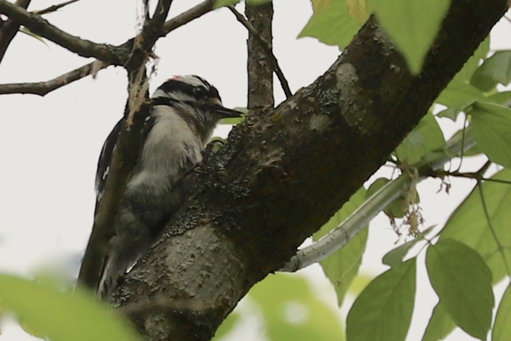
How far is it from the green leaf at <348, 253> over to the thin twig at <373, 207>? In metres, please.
0.035 meters.
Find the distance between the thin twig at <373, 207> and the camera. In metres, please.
0.586 meters.
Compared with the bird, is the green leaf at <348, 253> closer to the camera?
Yes.
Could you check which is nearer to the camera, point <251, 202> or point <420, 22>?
Point <420, 22>.
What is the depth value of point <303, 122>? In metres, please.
0.499 meters.
